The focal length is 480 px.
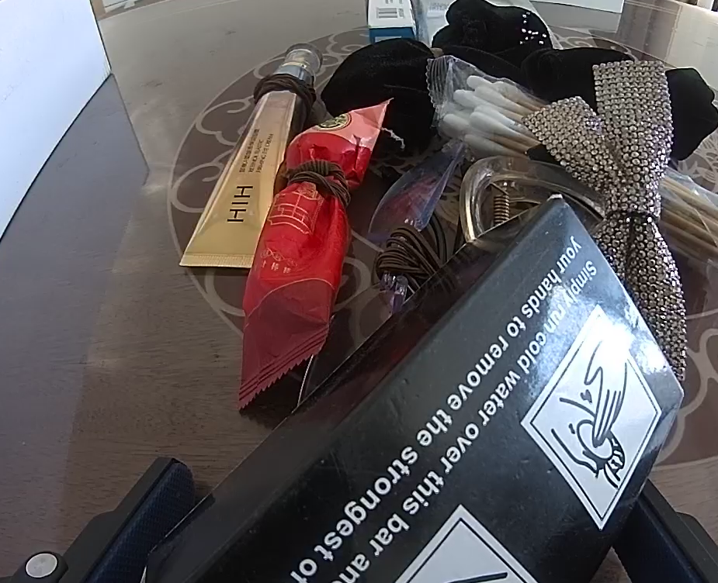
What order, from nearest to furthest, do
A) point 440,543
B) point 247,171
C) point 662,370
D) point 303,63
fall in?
point 440,543
point 662,370
point 247,171
point 303,63

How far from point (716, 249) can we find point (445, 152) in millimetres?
100

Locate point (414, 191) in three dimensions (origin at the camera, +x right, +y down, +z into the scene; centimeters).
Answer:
(1.7, -3.1, 14.4)

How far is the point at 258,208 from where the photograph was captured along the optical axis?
0.165 meters

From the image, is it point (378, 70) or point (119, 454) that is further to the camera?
point (378, 70)

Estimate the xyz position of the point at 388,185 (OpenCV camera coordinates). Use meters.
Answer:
(0.011, -0.041, 0.180)

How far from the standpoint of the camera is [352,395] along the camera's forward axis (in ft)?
0.227

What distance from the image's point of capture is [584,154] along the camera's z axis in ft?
0.347

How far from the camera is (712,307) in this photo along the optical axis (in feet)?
0.447

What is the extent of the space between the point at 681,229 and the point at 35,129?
30.4 cm

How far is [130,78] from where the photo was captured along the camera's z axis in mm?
284

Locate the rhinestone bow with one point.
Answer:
(629,177)

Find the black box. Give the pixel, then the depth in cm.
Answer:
[427,486], 6.0 cm

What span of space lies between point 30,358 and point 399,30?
203mm

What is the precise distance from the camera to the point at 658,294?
96 millimetres

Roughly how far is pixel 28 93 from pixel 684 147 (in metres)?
0.324

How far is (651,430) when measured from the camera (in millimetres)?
80

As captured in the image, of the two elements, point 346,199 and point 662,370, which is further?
point 346,199

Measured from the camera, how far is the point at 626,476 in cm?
7.5
